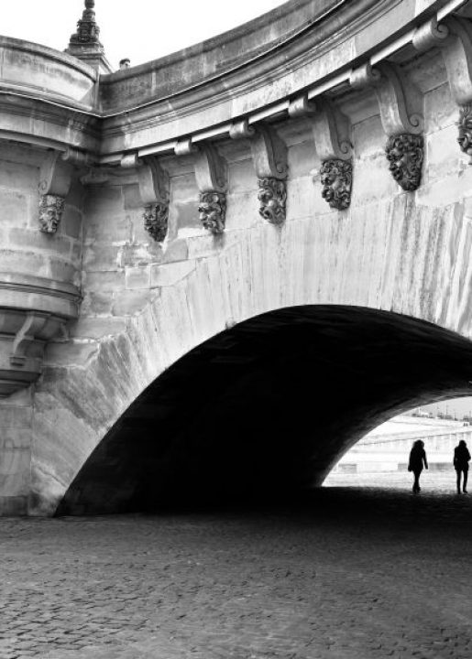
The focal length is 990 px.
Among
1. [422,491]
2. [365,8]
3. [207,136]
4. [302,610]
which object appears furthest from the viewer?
[422,491]

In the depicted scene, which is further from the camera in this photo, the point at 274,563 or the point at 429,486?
the point at 429,486

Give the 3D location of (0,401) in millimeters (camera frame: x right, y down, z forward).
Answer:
(-2871, 877, 12016)

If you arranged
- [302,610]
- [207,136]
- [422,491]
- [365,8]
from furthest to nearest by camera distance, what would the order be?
[422,491]
[207,136]
[365,8]
[302,610]

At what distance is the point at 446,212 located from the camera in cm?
766

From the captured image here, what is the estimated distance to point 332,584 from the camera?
7.62 m

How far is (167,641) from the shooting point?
18.6ft

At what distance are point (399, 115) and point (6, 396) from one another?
626cm

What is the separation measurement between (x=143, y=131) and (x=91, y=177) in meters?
1.08

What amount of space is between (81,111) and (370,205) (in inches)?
166

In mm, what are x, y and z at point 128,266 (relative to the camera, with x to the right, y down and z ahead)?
(-1281, -750, 11781)

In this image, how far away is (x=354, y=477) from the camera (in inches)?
1105

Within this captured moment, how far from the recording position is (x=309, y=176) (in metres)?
9.62

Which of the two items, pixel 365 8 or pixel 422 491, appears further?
pixel 422 491

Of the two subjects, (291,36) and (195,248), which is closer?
(291,36)

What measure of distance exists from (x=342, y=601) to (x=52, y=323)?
6056 millimetres

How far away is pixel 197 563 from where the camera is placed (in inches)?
339

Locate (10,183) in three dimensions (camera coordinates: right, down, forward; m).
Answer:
(-2.65, -1.72, 11.59)

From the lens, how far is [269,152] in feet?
32.4

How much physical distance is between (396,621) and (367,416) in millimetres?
12823

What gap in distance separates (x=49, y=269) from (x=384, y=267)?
4836mm

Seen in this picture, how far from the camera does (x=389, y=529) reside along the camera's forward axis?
11.7m

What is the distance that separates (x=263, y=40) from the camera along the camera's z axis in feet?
33.7
